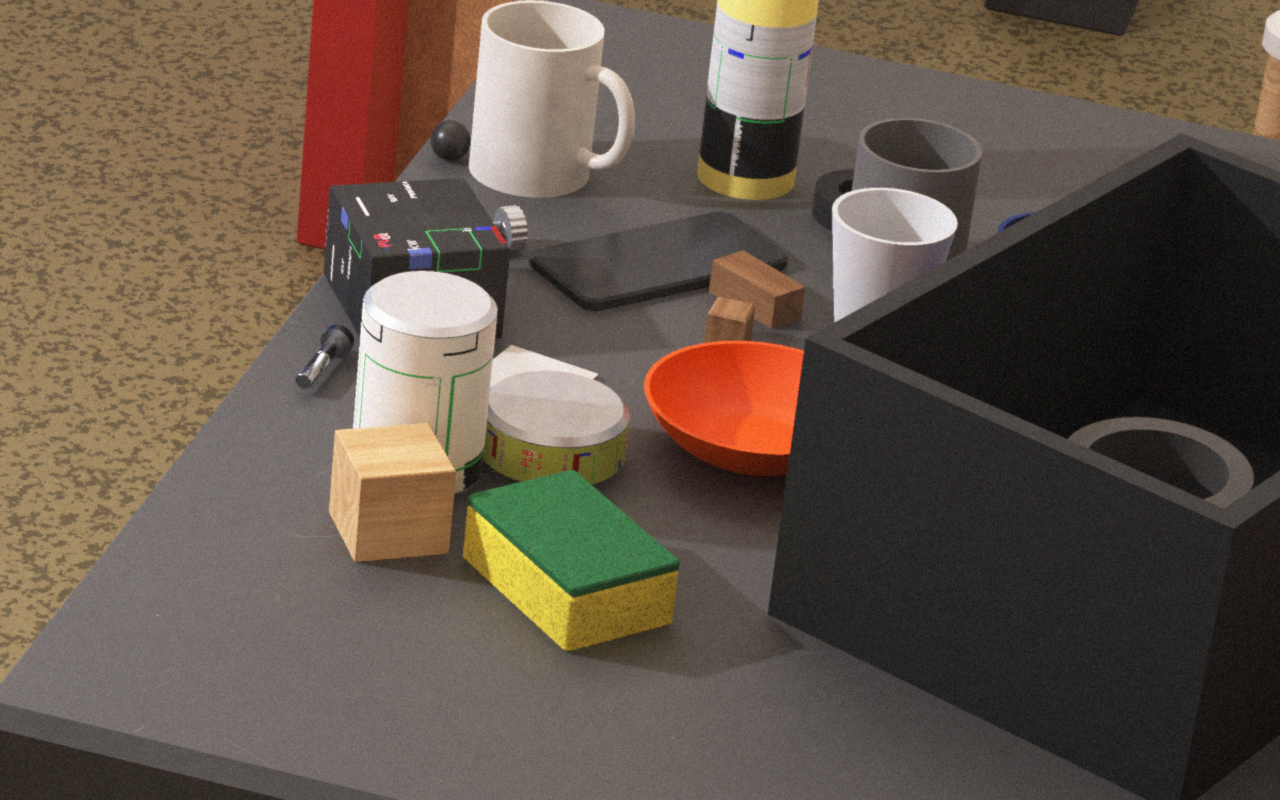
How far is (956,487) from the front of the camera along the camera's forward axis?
2132 millimetres

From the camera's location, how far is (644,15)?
2.931 metres

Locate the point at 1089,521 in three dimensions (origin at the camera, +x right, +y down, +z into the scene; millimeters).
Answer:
(226, 61, 2086)

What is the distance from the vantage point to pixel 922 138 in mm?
2620

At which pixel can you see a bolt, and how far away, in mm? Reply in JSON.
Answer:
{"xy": [329, 350], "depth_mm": 2425}

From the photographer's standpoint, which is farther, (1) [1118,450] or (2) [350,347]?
(2) [350,347]

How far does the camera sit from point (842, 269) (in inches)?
98.54

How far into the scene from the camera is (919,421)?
6.998 feet

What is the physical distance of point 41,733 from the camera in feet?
6.082

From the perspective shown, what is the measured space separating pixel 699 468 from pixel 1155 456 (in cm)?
28.3

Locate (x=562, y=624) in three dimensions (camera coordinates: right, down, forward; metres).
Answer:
(-0.041, 0.118, 2.184)

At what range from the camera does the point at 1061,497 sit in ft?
6.864

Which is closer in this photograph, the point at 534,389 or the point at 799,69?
the point at 534,389

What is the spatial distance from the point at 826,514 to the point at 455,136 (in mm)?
579

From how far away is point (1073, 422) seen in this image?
7.984 ft

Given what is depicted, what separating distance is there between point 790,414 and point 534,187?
31.1 cm

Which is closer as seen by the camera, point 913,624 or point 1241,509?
point 1241,509

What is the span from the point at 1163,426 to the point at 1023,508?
5.90 inches

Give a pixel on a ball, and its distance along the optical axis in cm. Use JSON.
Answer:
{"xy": [450, 140], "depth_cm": 267.7}
